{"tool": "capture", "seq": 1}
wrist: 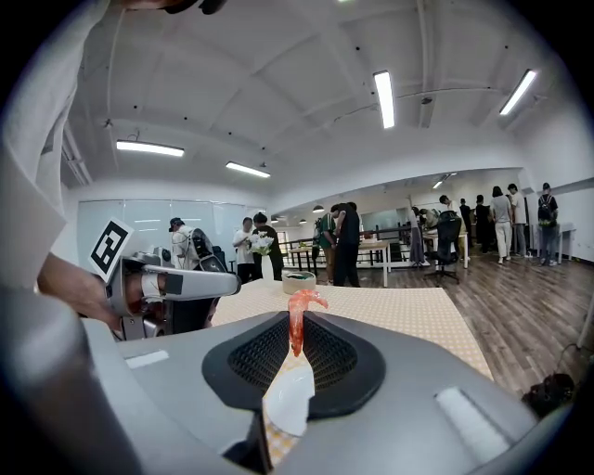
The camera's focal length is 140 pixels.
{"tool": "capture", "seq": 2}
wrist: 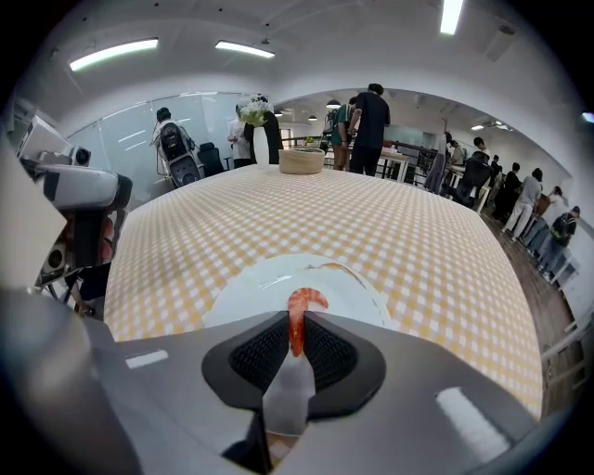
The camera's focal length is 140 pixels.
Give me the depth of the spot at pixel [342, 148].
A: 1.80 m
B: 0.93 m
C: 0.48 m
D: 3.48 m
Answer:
A
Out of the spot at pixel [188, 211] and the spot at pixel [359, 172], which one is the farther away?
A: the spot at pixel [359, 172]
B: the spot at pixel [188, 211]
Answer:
A
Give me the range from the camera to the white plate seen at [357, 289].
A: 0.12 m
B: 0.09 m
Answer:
A
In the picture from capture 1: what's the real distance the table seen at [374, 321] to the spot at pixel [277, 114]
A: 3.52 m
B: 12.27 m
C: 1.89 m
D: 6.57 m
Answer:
A
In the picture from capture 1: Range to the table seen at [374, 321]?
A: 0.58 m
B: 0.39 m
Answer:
B
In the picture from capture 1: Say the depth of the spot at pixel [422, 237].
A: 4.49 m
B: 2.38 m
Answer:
B
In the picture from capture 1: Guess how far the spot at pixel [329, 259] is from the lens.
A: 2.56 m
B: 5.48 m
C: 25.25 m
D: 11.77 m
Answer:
A
